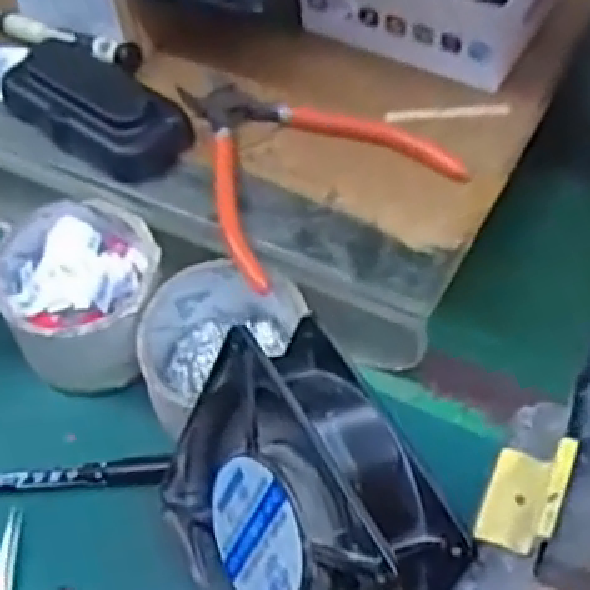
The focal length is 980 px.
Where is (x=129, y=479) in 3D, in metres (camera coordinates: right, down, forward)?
(-0.080, 0.088, 0.470)

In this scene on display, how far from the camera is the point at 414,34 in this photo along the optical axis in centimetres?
52.3

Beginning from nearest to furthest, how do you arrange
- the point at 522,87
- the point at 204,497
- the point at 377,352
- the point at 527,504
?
the point at 527,504, the point at 204,497, the point at 377,352, the point at 522,87

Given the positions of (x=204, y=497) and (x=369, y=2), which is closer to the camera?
(x=204, y=497)

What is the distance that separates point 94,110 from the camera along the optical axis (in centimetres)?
50.8

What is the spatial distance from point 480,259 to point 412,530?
218 millimetres

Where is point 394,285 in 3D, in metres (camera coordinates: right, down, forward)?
(0.046, -0.004, 0.453)

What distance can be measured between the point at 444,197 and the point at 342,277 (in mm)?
71

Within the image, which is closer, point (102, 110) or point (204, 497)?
point (204, 497)

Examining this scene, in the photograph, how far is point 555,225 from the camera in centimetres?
55.3

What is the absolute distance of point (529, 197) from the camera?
538mm

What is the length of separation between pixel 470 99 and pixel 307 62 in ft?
0.316

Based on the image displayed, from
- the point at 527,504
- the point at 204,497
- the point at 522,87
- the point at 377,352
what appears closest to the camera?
the point at 527,504

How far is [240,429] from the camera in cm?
39.2

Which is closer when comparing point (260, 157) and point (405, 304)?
point (405, 304)

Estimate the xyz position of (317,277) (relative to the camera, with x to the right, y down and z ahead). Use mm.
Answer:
(11, -8, 469)

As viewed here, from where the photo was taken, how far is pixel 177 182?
51.3 centimetres

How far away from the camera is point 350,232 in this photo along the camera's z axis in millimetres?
479

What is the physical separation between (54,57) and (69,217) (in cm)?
11.4

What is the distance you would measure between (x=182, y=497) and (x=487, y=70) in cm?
27.4

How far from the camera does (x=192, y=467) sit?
1.375 feet

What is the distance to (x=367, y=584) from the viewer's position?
32.5 cm
